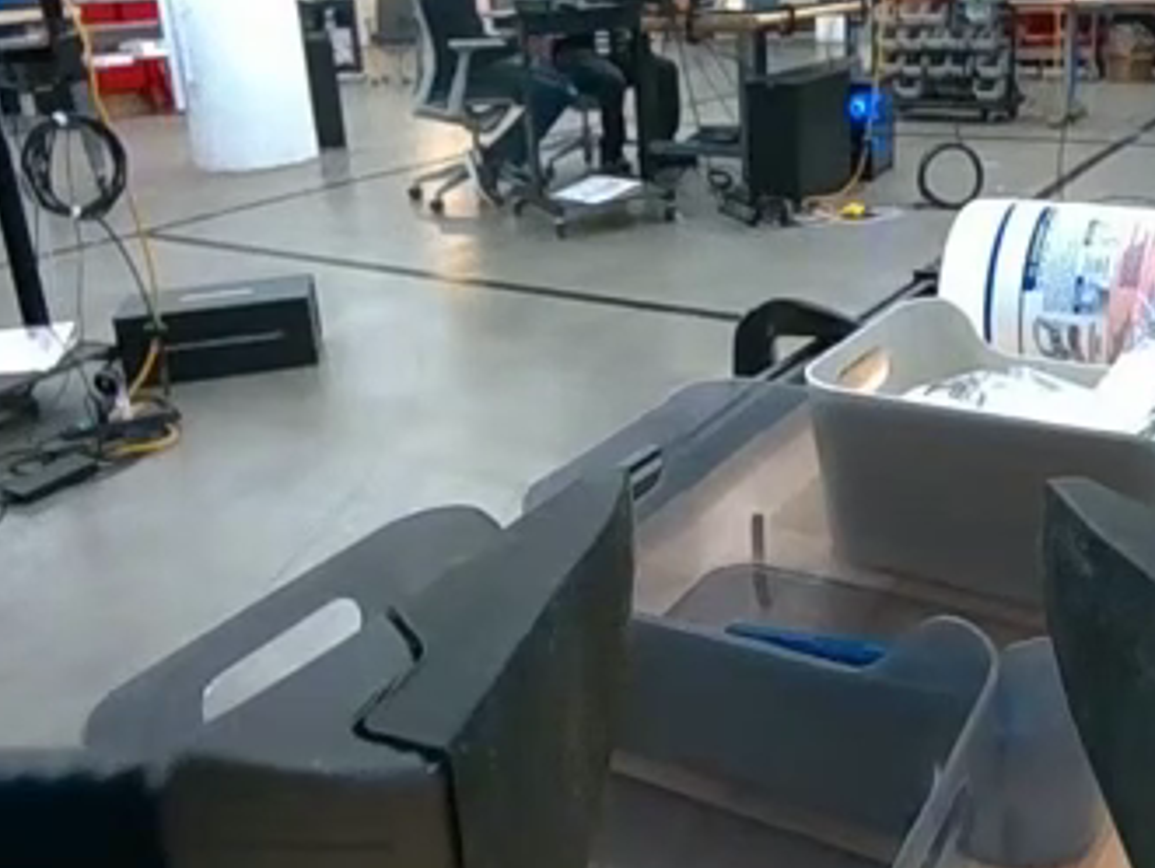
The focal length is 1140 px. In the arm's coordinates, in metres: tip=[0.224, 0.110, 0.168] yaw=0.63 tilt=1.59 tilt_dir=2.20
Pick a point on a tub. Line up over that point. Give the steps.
Tub: pixel (1153, 278)
Going straight down, the gripper lands: below the picture
Gap right in the picture ~ 0.147 m
Gap up in the picture ~ 0.320 m
Picture right, in the arm's axes = (cos(yaw), sin(yaw)) = (cos(0.63), sin(0.63)) = (0.808, 0.589)
Picture up, in the arm's axes = (-sin(yaw), cos(yaw)) = (-0.589, 0.808)
Move = gap right * picture right + gap up * picture up = 0.147 * (0.808, 0.589) + 0.320 * (-0.589, 0.808) = (-0.070, 0.345) m
Goal = tip + move = (0.224, 0.110) + (-0.070, 0.345) = (0.154, 0.455) m
Distance to move = sqrt((-0.070)**2 + 0.345**2) = 0.352 m
Lined up already (within 0.02 m)? 0.352 >= 0.02, so no
